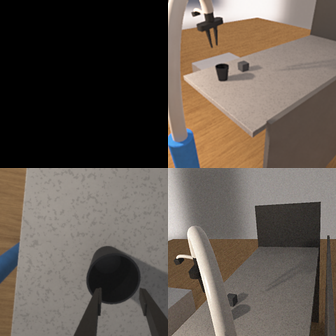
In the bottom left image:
is the spot at pixel (85, 300) nearer to camera compared to the spot at pixel (60, 172)
no
What's the spatial distance between the cup @ (113, 275) and the spot at pixel (118, 226)? Reply in plain English.
Straight-line distance, the cup @ (113, 275) to the spot at pixel (118, 226): 0.087 meters.
Please tell me the depth of the spot at pixel (141, 241) as seen from the camera. Reply in plain English.
The spot at pixel (141, 241) appears at a camera distance of 0.346 meters.
